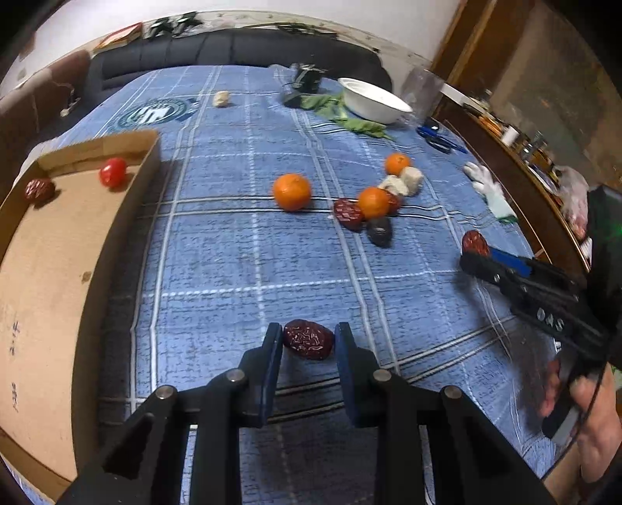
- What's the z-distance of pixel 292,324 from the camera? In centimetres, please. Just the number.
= 11.8
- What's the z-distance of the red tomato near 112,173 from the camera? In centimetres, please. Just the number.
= 14.5
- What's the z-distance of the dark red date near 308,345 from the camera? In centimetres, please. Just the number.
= 11.1
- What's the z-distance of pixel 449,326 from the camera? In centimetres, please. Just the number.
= 17.3
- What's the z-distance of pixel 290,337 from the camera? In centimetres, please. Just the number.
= 11.3
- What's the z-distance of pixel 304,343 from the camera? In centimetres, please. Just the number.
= 11.1
